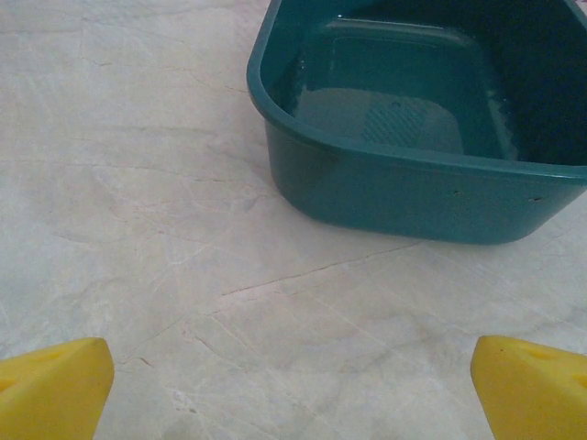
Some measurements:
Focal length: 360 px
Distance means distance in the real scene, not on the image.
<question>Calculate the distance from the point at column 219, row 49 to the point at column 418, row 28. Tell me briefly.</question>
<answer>Approximately 6.4 inches.</answer>
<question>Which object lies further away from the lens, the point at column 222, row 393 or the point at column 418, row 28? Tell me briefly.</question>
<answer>The point at column 418, row 28 is more distant.</answer>
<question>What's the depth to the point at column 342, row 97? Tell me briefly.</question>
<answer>Depth: 9.8 inches.</answer>
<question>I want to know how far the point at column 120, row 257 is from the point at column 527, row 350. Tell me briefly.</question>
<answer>About 6.3 inches, straight-line.</answer>
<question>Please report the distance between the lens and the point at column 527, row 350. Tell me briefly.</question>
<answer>The point at column 527, row 350 sits about 3.1 inches away.</answer>
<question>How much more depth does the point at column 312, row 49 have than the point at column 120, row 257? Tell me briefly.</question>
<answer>The gap is 4.5 inches.</answer>
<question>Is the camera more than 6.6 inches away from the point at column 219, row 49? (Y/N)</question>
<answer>Y.</answer>
